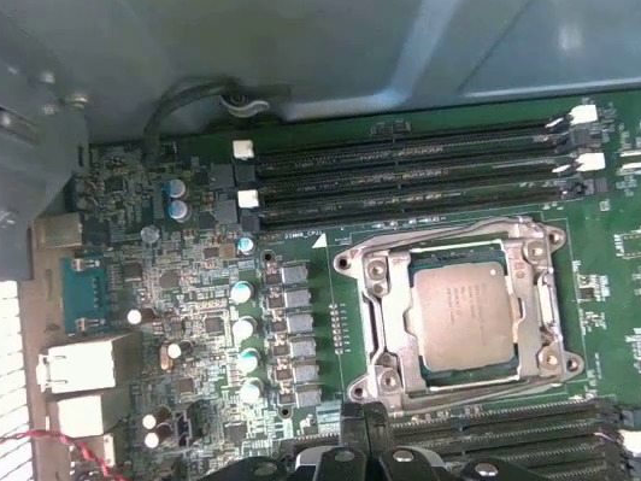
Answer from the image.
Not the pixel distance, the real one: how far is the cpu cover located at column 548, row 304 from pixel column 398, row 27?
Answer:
13.1cm.
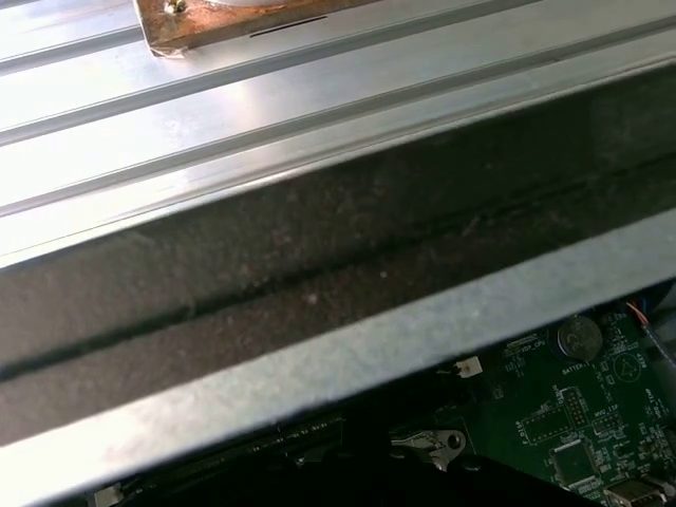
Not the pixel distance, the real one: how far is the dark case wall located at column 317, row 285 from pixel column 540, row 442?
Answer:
18.3cm.
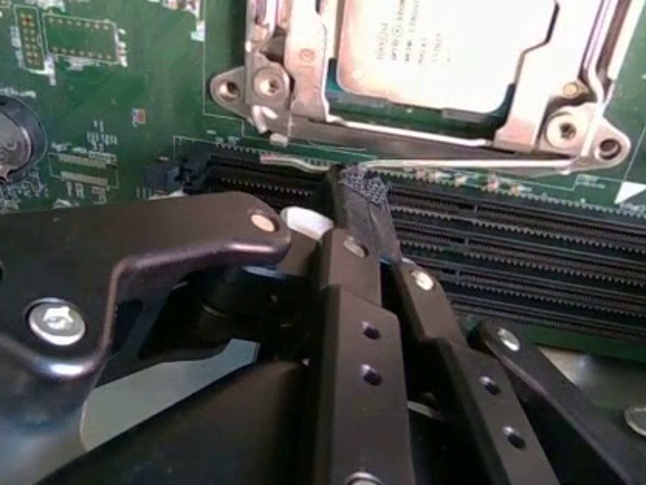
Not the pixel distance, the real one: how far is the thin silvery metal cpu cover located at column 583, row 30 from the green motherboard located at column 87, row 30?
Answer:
11.9cm.
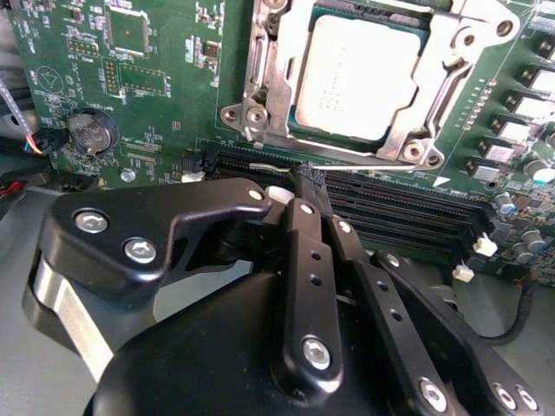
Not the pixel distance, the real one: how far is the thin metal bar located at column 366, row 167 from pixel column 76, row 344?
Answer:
13.0cm.
